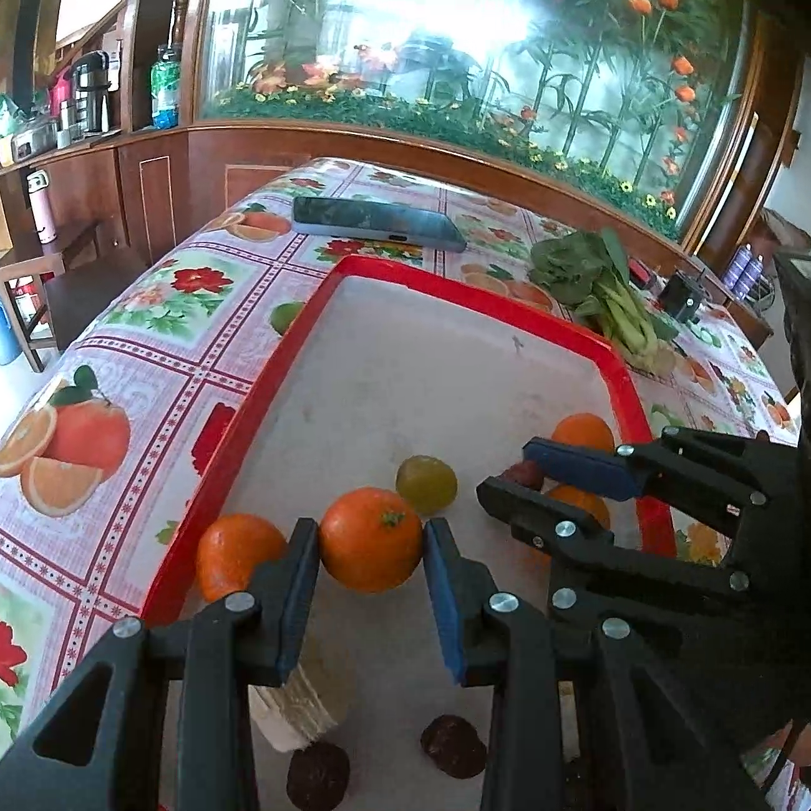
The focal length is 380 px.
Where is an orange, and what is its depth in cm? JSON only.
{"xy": [372, 539], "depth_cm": 10.6}
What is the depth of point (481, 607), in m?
0.076
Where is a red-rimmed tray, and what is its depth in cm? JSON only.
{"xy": [275, 367], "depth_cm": 16.6}
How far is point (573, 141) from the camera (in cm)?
84.5
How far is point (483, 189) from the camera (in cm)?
96.1
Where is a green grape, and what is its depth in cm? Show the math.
Pixel: (425, 483)
Edge pixels: (404, 459), (449, 506)
Size in pixels = sqrt((449 - 404)**2 + (506 - 459)**2) = 65 px
Physical size ~ 2.7 cm
Distance from the camera = focal length * physical size / size in pixels = 380 * 2.7 / 65 = 15.8 cm
